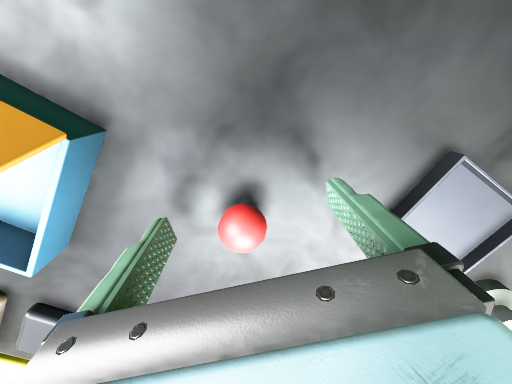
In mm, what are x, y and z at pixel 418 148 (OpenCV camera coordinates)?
(118, -32, 157)

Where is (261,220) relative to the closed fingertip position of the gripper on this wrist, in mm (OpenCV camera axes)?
(9, 6, -2)

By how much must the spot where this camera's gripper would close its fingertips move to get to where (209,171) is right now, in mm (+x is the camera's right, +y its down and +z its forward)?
(-28, -28, 6)

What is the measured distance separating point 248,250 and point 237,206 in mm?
31

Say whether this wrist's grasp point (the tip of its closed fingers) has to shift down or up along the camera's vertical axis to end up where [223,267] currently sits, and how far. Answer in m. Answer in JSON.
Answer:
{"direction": "down", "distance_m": 0.055}

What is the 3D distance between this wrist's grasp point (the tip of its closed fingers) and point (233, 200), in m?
0.021

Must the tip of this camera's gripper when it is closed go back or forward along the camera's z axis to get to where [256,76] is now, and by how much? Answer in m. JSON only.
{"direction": "back", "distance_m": 0.018}

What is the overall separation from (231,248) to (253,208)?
0.031m

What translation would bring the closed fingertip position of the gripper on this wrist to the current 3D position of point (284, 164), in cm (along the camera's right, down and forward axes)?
(2.6, -3.3, 0.6)

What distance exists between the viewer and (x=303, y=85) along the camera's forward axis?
0.137 meters

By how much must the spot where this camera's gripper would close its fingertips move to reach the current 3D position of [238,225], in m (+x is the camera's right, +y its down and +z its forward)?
(-0.006, 0.009, -0.010)

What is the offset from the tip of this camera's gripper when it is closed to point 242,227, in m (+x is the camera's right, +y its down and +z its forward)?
(-0.003, 0.010, -0.010)

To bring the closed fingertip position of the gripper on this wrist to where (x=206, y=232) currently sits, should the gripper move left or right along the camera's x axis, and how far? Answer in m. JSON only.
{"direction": "left", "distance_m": 0.035}

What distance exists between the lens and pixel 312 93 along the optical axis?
5.48 inches

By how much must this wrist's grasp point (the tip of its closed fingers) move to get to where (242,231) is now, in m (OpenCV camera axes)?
(-0.003, 0.013, -0.010)

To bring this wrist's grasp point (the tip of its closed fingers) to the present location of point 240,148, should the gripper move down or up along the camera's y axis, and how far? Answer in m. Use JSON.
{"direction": "up", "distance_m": 0.044}

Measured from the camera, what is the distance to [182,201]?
16.7cm

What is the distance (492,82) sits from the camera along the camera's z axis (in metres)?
0.141

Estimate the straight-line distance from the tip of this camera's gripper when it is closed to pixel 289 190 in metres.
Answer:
0.038

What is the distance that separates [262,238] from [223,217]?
0.031 meters
